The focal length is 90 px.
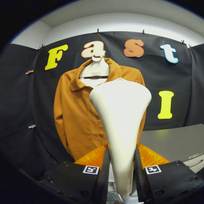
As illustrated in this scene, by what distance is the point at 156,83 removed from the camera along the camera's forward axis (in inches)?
29.01

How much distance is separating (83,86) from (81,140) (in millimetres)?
278

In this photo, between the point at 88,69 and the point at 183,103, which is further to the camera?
the point at 183,103

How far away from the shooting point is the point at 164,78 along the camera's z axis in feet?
2.347

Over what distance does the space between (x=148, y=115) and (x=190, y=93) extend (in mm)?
608

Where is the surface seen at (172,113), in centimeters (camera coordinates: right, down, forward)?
(72.2, 14.0, 74.9)

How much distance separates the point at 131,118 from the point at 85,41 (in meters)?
1.008

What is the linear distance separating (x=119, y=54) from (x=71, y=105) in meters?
0.686

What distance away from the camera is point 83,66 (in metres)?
0.384

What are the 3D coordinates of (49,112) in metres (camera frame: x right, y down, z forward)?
(-0.562, 0.116, 0.866)

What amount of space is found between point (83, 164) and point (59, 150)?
1166mm

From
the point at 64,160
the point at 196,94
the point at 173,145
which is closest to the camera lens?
the point at 173,145

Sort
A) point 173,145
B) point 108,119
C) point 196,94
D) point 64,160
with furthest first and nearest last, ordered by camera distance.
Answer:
1. point 64,160
2. point 196,94
3. point 173,145
4. point 108,119

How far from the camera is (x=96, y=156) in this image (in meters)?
0.094

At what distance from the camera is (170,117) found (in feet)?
2.488

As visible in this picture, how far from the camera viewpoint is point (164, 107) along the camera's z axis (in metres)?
0.757

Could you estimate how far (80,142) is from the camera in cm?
40.0

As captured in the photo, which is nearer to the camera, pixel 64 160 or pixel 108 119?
pixel 108 119

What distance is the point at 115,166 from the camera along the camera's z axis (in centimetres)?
9.6

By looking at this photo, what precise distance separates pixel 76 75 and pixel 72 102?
0.133 meters

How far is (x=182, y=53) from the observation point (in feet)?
2.027

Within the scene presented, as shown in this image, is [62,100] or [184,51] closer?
[62,100]

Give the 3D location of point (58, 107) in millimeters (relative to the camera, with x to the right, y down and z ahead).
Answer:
(-205, 28, 402)
